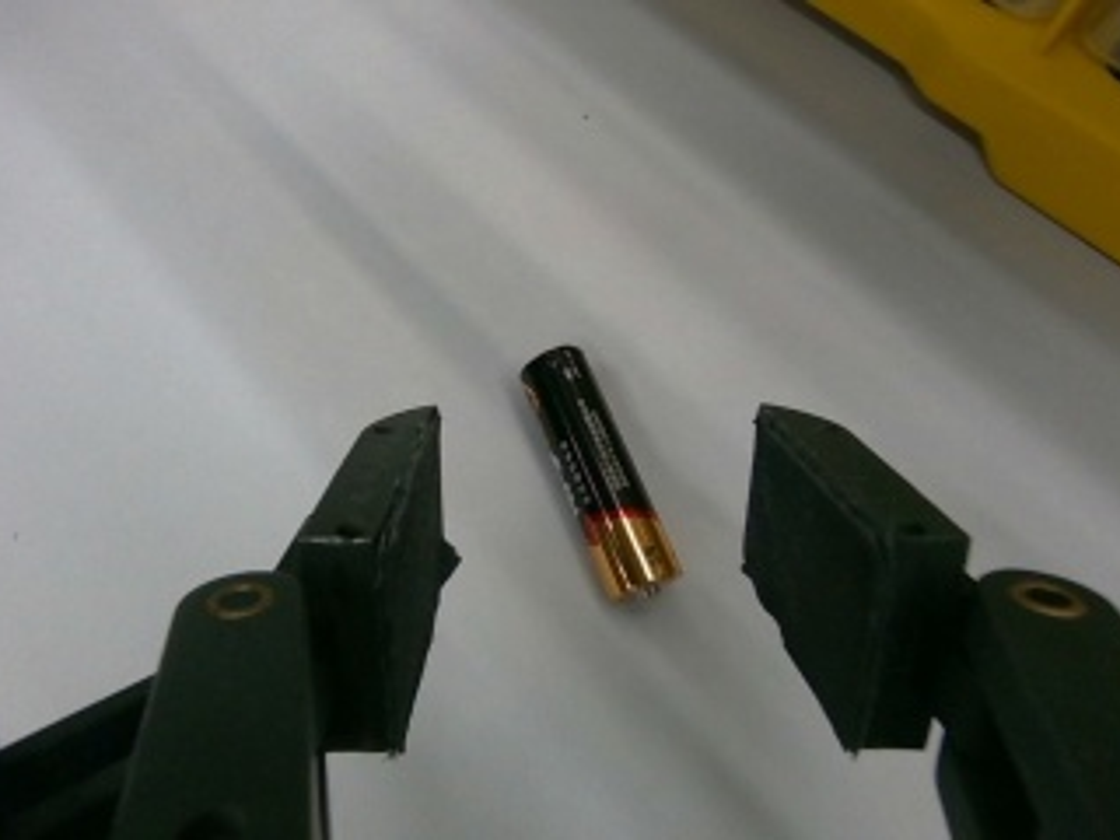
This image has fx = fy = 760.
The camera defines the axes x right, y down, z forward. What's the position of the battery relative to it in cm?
1.2, 1.0, 14.4

